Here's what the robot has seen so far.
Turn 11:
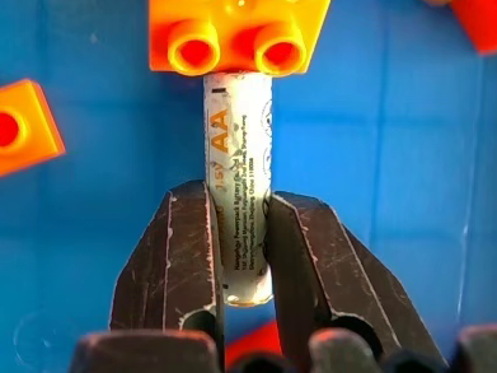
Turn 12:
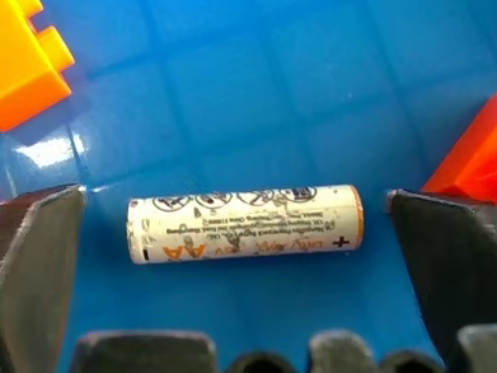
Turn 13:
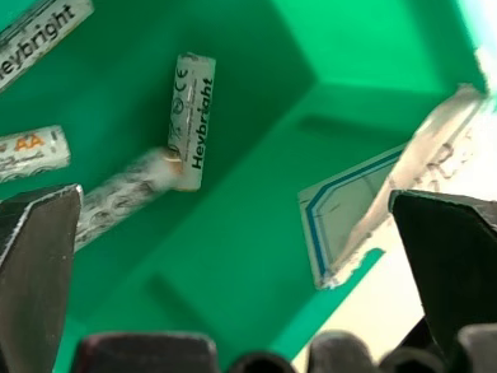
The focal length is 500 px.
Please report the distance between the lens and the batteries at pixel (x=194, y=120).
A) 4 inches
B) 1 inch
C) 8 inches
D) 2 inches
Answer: C) 8 inches
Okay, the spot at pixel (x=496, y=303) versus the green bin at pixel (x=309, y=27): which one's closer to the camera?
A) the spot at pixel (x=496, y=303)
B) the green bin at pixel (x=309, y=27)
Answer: A) the spot at pixel (x=496, y=303)
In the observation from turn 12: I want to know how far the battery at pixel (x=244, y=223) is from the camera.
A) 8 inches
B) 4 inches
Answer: B) 4 inches
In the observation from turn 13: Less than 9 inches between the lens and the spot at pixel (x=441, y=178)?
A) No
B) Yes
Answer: B) Yes
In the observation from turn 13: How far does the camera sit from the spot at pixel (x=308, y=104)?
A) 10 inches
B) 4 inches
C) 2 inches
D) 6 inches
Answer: A) 10 inches
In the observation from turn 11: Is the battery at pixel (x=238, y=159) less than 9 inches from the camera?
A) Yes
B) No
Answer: A) Yes
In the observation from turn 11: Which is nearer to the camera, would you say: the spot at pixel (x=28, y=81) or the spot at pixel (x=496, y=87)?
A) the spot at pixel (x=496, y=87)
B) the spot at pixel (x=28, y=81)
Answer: B) the spot at pixel (x=28, y=81)
